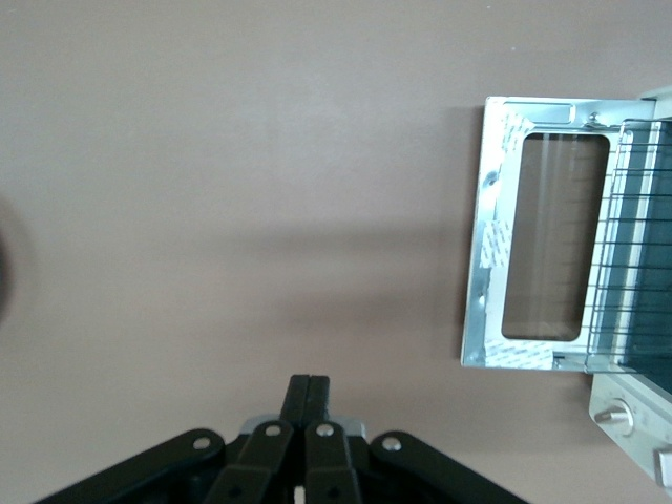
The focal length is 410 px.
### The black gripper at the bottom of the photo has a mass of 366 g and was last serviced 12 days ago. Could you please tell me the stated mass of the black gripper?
366 g

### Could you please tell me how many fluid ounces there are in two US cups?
There are 16 US fluid ounces in two US cups.

### The spot at (x=546, y=161) is how far from the camera? No need to be exact.
45 centimeters

### depth of the spot at (x=77, y=21)
No need to be exact.
41 centimeters

### Work out how far the door @ (x=486, y=227) is from the camera's viewpoint. No need to be exact.
42 centimeters

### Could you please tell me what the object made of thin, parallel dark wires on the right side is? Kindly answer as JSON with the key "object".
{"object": "wire rack"}

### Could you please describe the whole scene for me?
The photo looks onto a plain, greyish-beige surface with soft shadows across it. A shiny metal appliance-like item with a rectangular opening is partly visible on the right, and black mechanical parts of the gripper reach in from the bottom.

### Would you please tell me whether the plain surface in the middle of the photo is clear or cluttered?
Clear

